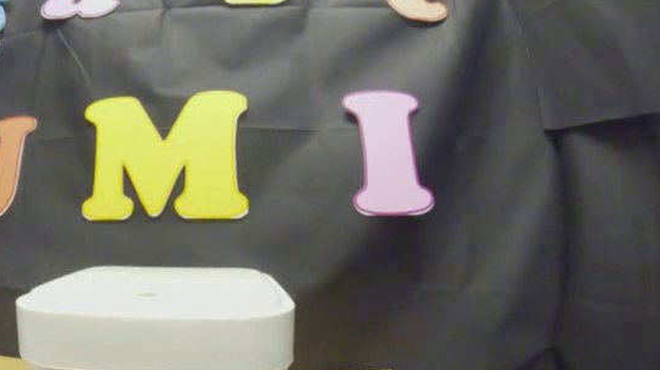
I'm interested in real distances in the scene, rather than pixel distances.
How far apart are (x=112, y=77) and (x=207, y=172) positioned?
0.340 meters

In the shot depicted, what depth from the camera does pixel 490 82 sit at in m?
0.890

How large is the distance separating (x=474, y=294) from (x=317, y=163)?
460mm

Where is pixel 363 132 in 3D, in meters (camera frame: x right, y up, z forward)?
(0.073, 0.122, 0.802)

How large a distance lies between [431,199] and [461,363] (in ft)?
1.356

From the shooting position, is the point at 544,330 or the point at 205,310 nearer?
the point at 205,310

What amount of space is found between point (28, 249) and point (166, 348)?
67.3cm

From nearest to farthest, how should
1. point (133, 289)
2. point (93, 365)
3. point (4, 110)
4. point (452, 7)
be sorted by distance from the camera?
point (93, 365) → point (133, 289) → point (4, 110) → point (452, 7)

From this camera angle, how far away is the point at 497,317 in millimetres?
791

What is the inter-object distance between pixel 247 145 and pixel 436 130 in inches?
15.75

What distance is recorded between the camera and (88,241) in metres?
0.672

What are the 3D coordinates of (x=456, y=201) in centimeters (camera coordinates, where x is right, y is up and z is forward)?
(27.6, -2.8, 82.1)

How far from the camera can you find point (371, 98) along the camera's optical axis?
825mm

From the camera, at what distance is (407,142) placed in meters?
0.805

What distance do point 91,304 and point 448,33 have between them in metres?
0.979

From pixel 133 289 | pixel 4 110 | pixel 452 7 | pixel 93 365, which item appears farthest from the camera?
pixel 452 7

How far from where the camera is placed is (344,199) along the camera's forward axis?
772 mm

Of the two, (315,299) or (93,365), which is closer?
(93,365)

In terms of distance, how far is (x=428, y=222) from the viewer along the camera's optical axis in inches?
31.43

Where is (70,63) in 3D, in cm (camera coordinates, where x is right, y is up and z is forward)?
(-56.5, 36.7, 74.3)

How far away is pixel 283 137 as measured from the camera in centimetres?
79.3

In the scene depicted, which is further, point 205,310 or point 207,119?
point 207,119

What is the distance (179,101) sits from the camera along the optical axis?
30.10 inches
